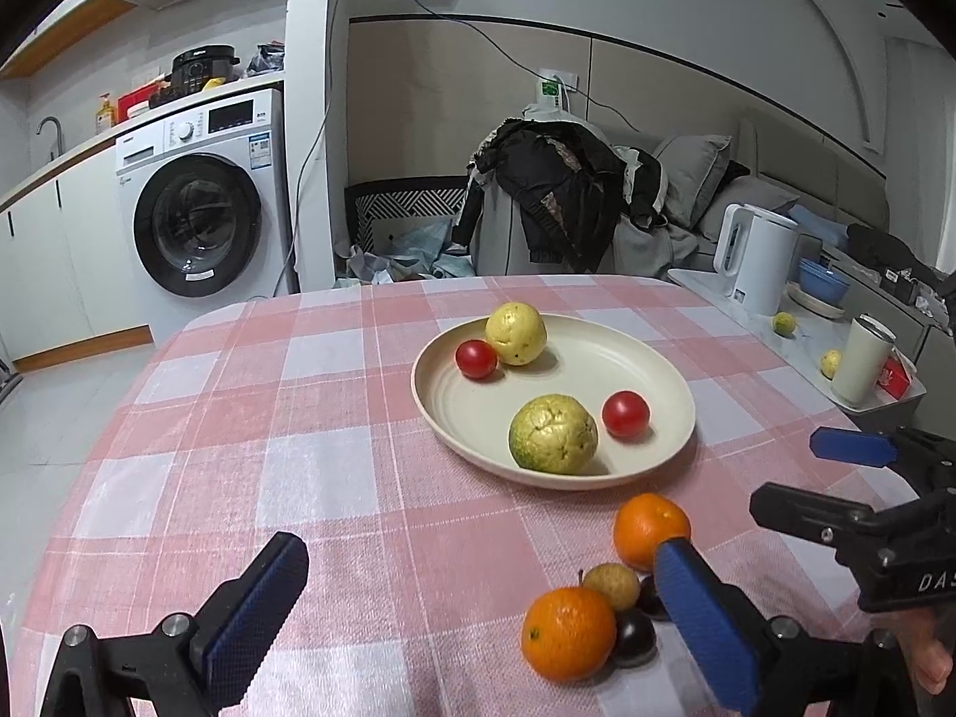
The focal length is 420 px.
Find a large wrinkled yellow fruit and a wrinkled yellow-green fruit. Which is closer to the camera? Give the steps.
Large wrinkled yellow fruit: at (516, 332), depth ~ 30.1 cm
Wrinkled yellow-green fruit: at (553, 433), depth ~ 20.4 cm
Depths: 20.4 < 30.1
Answer: wrinkled yellow-green fruit
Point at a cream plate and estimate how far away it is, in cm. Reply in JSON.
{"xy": [587, 359], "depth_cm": 33.9}
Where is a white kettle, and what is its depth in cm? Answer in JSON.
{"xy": [756, 244], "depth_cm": 67.4}
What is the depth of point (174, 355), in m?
0.345
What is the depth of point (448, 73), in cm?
126.9
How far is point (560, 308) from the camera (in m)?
0.434
